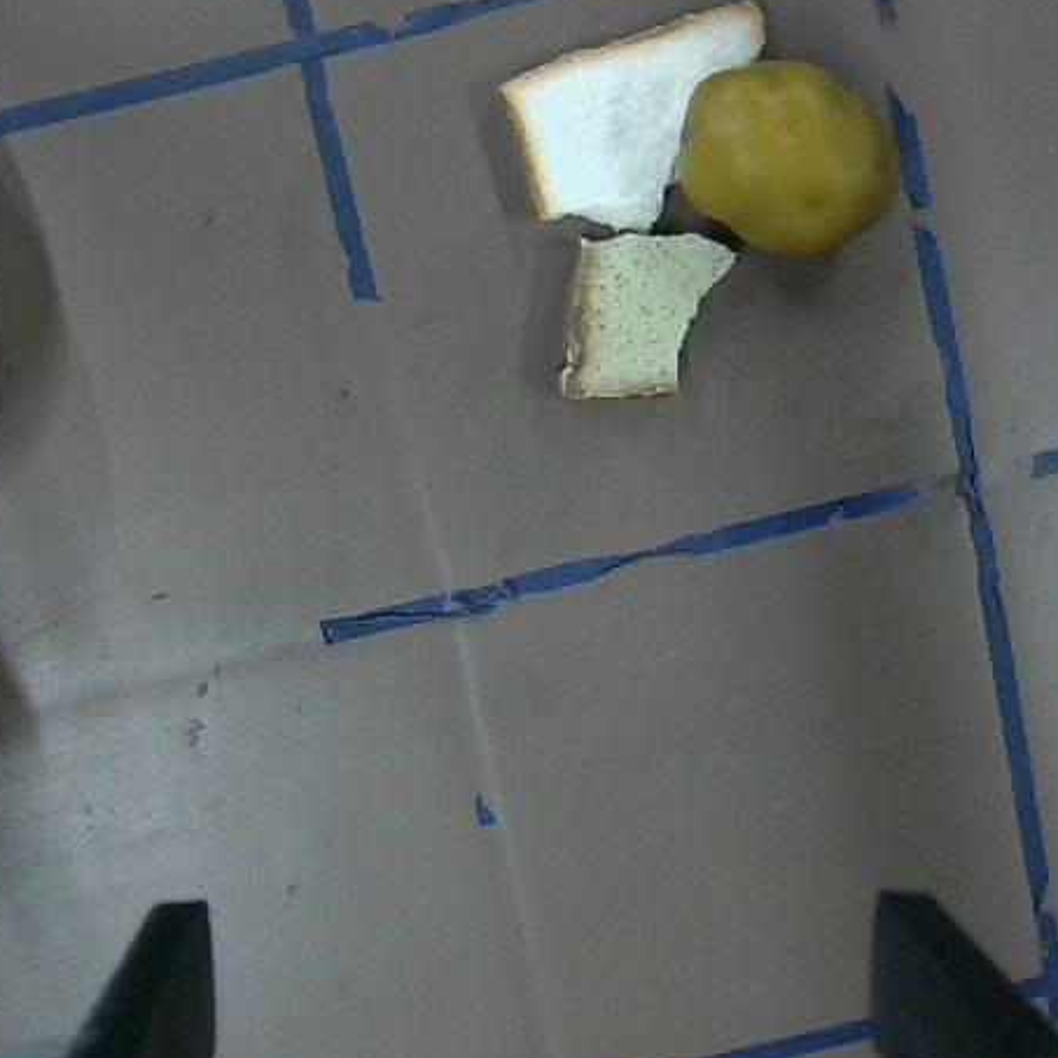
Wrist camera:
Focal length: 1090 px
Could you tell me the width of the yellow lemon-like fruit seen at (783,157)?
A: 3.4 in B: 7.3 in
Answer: A
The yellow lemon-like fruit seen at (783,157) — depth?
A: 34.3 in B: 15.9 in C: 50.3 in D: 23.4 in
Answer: B
